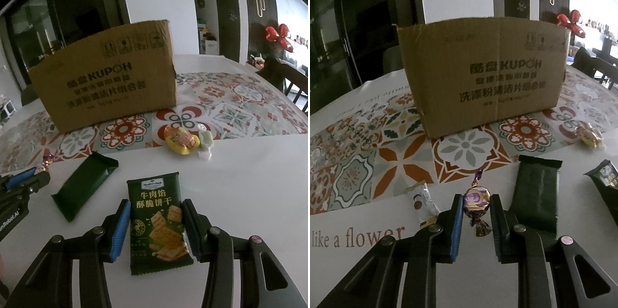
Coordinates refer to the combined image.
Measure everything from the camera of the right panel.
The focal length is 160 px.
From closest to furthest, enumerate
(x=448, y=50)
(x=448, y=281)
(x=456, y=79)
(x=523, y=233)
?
(x=523, y=233) < (x=448, y=281) < (x=448, y=50) < (x=456, y=79)

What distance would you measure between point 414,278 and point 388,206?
5.10 inches

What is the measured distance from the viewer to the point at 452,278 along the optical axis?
103mm

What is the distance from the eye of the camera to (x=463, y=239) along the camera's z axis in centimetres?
12.7

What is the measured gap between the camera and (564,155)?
6.88 inches

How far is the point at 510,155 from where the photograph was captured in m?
0.185

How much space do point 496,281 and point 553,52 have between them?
272mm

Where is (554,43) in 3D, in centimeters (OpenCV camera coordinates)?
(11.8, -15.2, 14.6)

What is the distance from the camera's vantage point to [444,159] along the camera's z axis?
193 mm

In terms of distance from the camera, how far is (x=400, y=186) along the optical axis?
0.173 m

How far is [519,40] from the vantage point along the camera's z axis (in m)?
0.139

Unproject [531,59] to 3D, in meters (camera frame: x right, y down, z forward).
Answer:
(0.083, -0.122, 0.161)

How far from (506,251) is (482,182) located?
0.103 m

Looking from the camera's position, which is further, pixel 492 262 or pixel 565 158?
pixel 565 158

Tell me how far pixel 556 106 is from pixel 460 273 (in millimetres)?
287

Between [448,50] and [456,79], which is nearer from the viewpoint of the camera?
[448,50]

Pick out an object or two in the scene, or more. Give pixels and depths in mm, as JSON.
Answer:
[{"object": "white snack packet", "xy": [425, 202], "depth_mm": 145}, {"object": "purple-and-gold twist-wrapped candy", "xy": [476, 202], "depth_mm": 111}, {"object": "brown cardboard box", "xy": [483, 75], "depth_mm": 165}, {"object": "tile-patterned mat", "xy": [396, 149], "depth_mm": 218}, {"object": "plain dark green packet", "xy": [537, 194], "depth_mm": 135}]

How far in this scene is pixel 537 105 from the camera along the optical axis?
0.225 m
